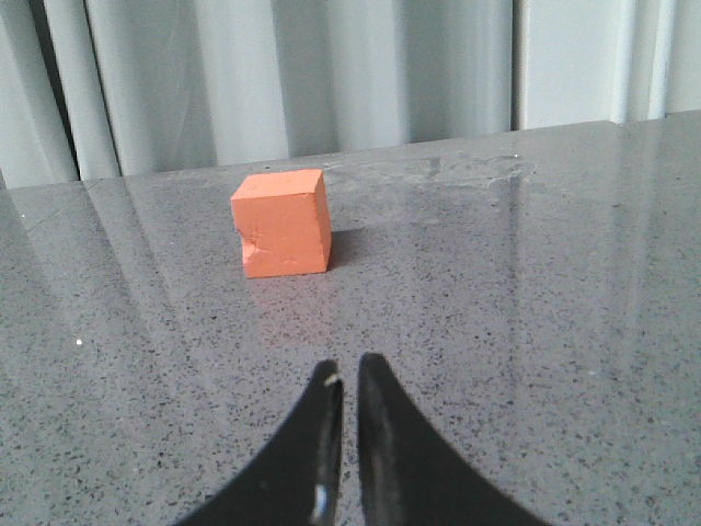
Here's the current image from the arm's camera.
Q: From this vantage point, how far off is pixel column 204, row 304?
A. 2.542 m
B. 1.332 m
C. 0.698 m
D. 0.366 m
A: D
Q: Is it the case that pixel column 482, row 228 is closer to the camera than pixel column 33, row 36?
A. No
B. Yes
A: B
Q: Who is nearer to the camera, pixel column 555, row 55 or pixel column 214, row 462?
A. pixel column 214, row 462
B. pixel column 555, row 55
A: A
Q: Tell me the distance from the camera to pixel column 230, row 124.
A. 0.326 m
B. 0.149 m
C. 0.715 m
A: C
Q: What's the length of the vector from pixel column 555, row 55 to pixel column 482, row 228?
A. 0.358 m
B. 0.177 m
A: A
Q: Compute the norm of the vector from pixel column 214, row 462 to pixel column 230, row 124.
A. 0.558 m
B. 1.154 m
A: A
Q: Checking: how far is pixel column 107, row 387 from my camera right now?
A. 0.157 m
B. 0.532 m
C. 0.289 m
A: C
